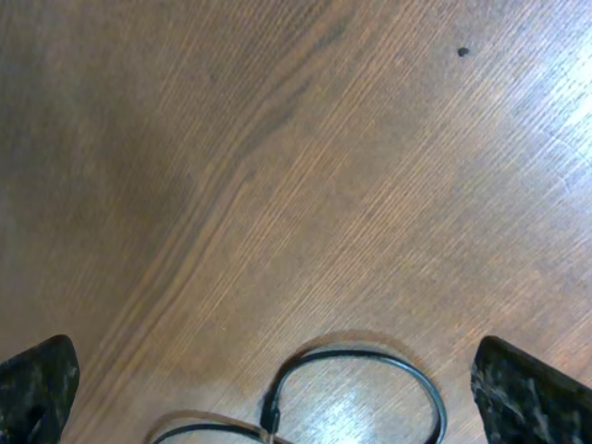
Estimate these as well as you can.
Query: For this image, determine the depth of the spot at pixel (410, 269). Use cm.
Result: From where the picture was taken, the spot at pixel (410, 269) is about 25.6 cm away.
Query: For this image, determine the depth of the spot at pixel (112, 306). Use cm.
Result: From where the picture was taken, the spot at pixel (112, 306) is about 29.4 cm away.
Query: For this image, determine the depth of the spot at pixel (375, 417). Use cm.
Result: From where the picture was taken, the spot at pixel (375, 417) is about 30.4 cm away.
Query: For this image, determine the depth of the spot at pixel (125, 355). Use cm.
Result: From where the picture was taken, the spot at pixel (125, 355) is about 31.1 cm away.
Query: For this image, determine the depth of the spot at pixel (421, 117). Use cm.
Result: From where the picture was taken, the spot at pixel (421, 117) is about 22.2 cm away.
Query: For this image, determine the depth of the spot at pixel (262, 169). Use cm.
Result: From where the picture was taken, the spot at pixel (262, 169) is about 24.3 cm away.
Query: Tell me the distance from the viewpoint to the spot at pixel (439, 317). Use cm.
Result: The depth of the spot at pixel (439, 317) is 26.7 cm.
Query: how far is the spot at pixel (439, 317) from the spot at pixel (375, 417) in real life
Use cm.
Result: The spot at pixel (375, 417) and the spot at pixel (439, 317) sit about 9.9 cm from each other.
